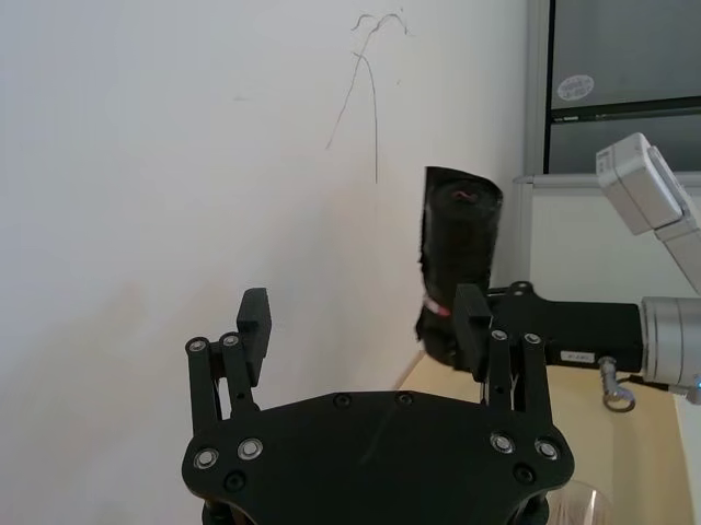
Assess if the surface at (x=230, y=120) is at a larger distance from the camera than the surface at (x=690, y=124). Nope.
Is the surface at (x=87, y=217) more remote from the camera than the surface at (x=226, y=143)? Nope.
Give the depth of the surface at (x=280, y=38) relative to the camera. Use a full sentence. Seen from the camera, the surface at (x=280, y=38) lies at a depth of 28.0 centimetres.
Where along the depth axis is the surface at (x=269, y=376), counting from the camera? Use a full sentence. The camera is separated from the surface at (x=269, y=376) by 31.1 centimetres.
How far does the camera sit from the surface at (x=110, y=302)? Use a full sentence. The camera depth at the surface at (x=110, y=302) is 20.1 centimetres.
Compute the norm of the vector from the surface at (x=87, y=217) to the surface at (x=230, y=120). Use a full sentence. The surface at (x=87, y=217) and the surface at (x=230, y=120) are 10.1 centimetres apart.
